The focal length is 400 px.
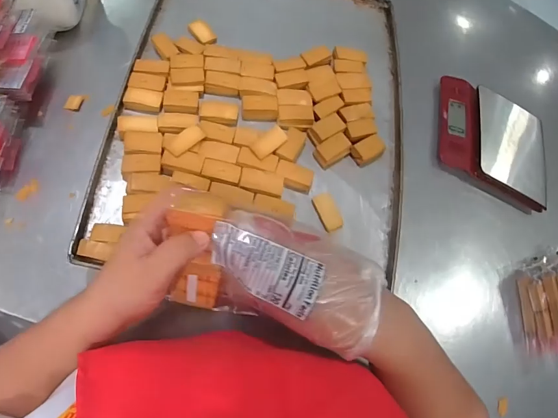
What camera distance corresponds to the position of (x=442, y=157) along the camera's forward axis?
48.9cm

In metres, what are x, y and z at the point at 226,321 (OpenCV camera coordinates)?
(-0.058, 0.128, 0.442)

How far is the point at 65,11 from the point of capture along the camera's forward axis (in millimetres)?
433

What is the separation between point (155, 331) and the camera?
44.9cm

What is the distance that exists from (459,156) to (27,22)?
55.7 cm

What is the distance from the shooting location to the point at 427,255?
469 mm

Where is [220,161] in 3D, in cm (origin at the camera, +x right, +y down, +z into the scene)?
(-5.7, -4.7, 39.0)

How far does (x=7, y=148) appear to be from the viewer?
39.3 centimetres

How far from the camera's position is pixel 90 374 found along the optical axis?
22.5cm

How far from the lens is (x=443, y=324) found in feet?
1.442

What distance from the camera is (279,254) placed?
258 mm

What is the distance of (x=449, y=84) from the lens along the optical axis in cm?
53.9

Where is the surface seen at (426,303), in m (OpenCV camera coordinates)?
(0.180, 0.104, 0.443)
